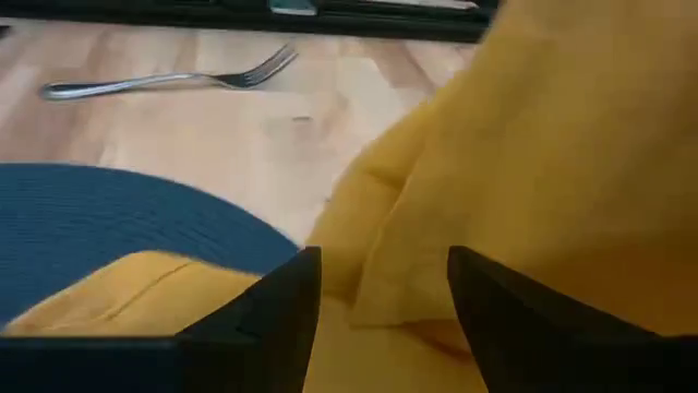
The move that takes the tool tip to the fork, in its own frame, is 23 centimetres to the left, 4 centimetres up and 18 centimetres forward.
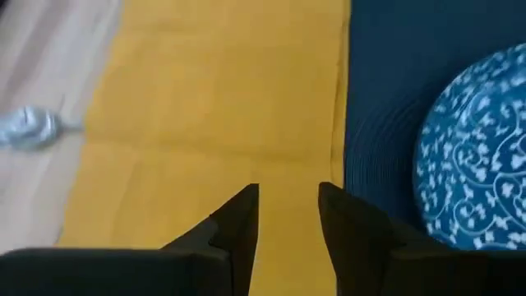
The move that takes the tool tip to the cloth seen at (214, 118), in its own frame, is 5 centimetres to the left, 0 centimetres up and 13 centimetres forward.
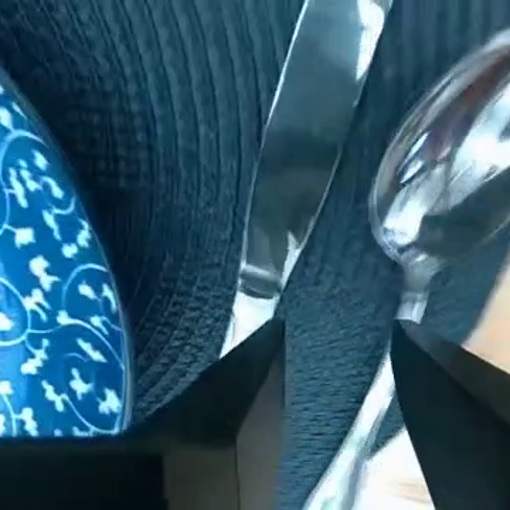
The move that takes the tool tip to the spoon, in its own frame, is 3 centimetres to the right, 4 centimetres up and 2 centimetres forward.
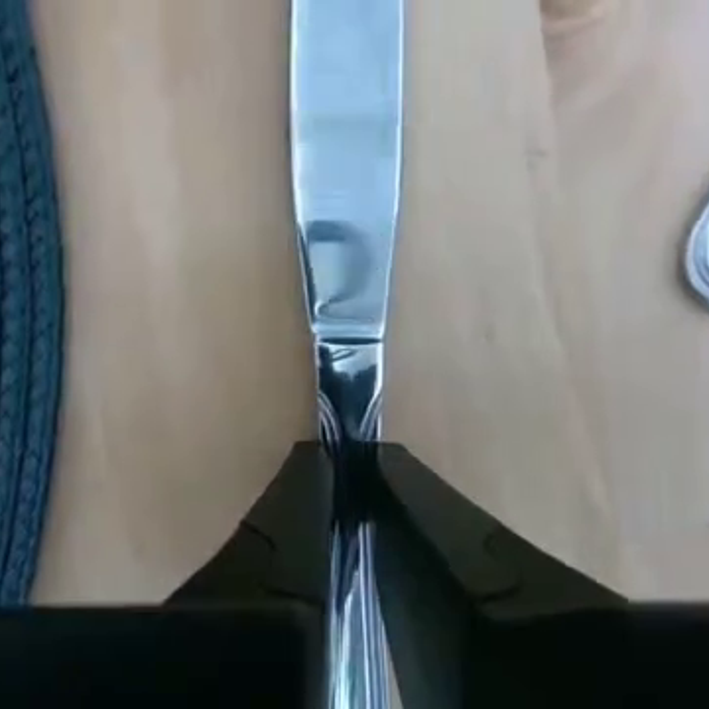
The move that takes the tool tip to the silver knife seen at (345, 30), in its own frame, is 0 centimetres to the left, 7 centimetres up and 2 centimetres forward.
